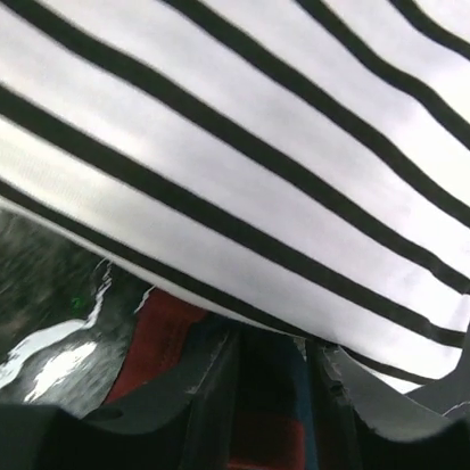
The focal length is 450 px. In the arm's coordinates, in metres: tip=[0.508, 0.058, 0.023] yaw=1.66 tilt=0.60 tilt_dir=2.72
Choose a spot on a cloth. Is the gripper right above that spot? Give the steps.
Cloth: pixel (322, 170)
Spot straight below the gripper: (271, 334)
Offset right in the image ≈ 0.005 m
Offset up in the image ≈ 0.057 m
Image right, in the arm's axes = (cos(yaw), sin(yaw)) = (cos(1.66), sin(1.66)) = (-0.089, 0.996)
Image up, in the arm's axes = (-sin(yaw), cos(yaw)) = (-0.996, -0.089)
Move = offset right · image right + offset up · image up = 0.005 · (-0.089, 0.996) + 0.057 · (-0.996, -0.089) = (-0.057, 0.000) m
New position = tip + move = (0.508, 0.058) + (-0.057, 0.000) = (0.451, 0.058) m
Length of the move = √((-0.057)² + 0.000²) = 0.057 m
Lined up (within 0.02 m)? 0.057 ≥ 0.02, so no
